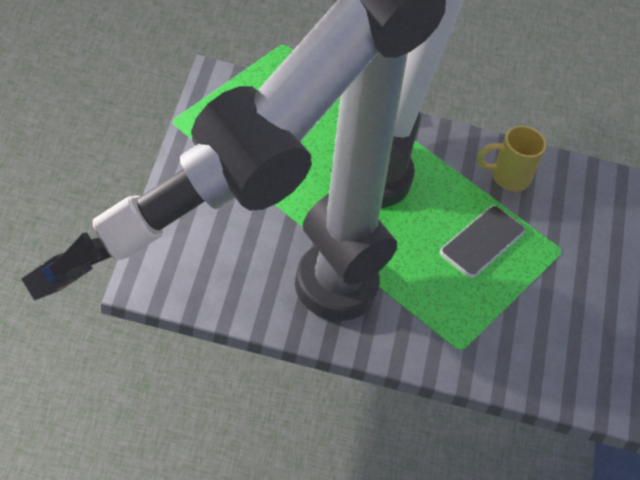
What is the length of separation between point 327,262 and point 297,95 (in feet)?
1.618

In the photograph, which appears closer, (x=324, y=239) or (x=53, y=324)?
(x=324, y=239)

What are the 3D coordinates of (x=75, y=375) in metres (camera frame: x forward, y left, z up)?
(2.589, 0.471, -0.261)

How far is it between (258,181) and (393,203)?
686mm

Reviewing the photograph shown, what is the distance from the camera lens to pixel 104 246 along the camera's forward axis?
4.907 feet

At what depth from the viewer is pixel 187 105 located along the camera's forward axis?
85.67 inches

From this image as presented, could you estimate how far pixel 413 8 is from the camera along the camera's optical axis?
4.777ft

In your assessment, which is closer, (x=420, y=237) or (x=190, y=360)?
(x=420, y=237)

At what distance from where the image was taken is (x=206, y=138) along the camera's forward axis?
4.801ft

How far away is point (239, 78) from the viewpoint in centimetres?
222.7

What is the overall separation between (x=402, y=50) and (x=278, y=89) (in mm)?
155

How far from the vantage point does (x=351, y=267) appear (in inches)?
72.95

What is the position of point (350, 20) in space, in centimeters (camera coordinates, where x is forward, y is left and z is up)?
(146.2, -3.3, 23.9)

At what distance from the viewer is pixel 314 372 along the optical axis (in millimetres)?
2675

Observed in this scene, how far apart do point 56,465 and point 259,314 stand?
0.721 meters

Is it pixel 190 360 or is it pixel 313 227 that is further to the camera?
pixel 190 360

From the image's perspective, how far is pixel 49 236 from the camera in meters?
2.777

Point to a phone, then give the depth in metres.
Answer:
(482,241), 2.084 metres
